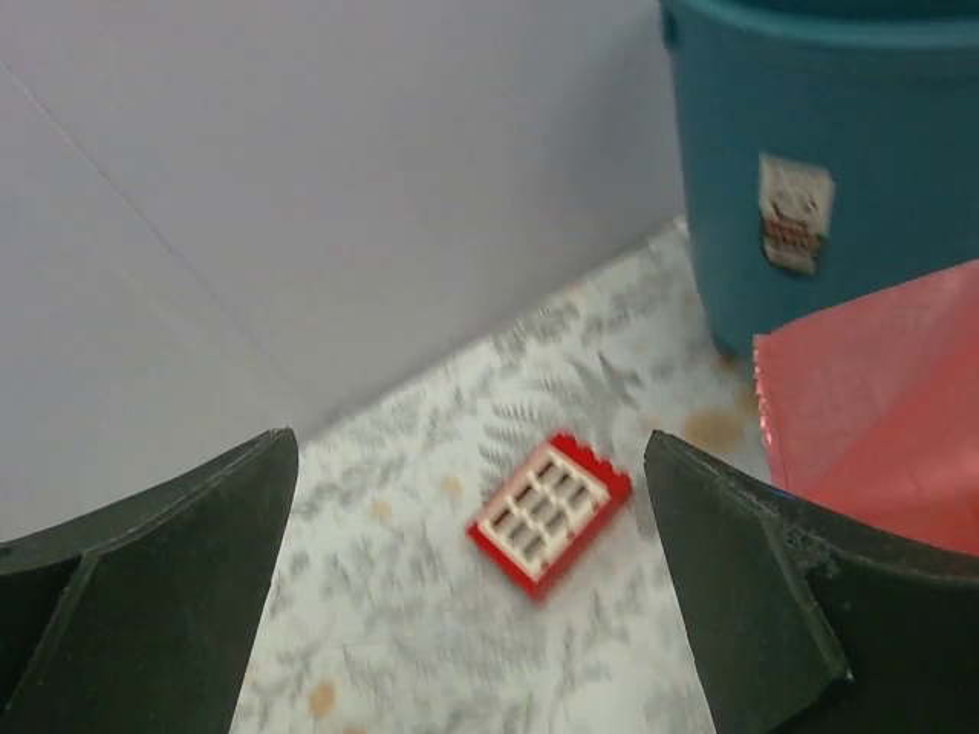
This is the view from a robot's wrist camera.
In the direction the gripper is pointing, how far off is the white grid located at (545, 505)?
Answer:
Approx. 0.103 m
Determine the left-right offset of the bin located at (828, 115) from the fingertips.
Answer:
Right 0.132 m
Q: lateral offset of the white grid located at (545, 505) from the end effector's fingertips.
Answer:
Right 0.045 m
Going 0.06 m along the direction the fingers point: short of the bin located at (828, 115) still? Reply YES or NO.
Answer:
YES
